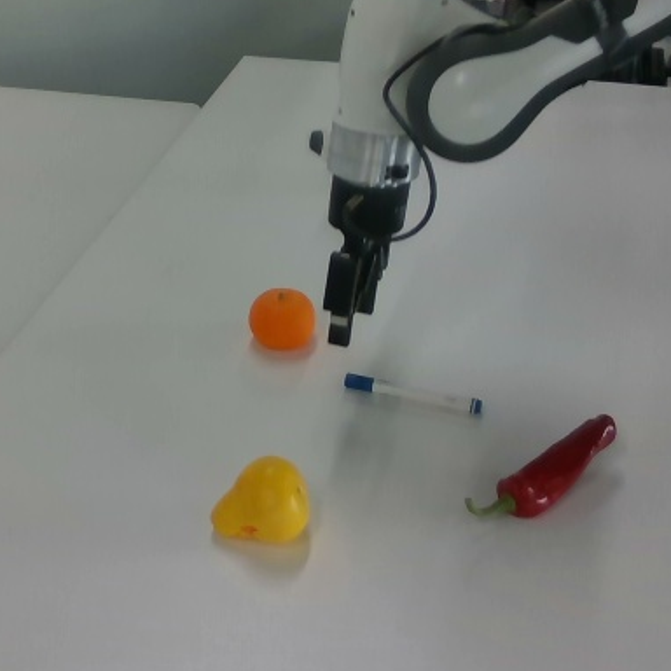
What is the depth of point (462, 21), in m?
0.925
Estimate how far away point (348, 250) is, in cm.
102.3
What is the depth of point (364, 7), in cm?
93.1
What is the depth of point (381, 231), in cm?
101.0
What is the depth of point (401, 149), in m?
0.969
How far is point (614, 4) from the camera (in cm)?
80.0
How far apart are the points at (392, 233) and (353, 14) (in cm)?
20.5
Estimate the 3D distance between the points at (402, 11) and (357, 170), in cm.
14.5
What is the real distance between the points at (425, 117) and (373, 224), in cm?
15.8
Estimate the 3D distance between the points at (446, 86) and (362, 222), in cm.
19.1
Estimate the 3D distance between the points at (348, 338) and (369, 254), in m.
0.084
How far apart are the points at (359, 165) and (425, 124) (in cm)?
11.6
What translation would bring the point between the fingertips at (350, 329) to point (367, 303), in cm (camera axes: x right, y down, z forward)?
2.3, -2.8, 2.9
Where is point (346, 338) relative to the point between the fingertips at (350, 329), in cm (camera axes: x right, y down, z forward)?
-1.1, 0.9, -4.9
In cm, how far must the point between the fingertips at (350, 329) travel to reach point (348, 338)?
5.2
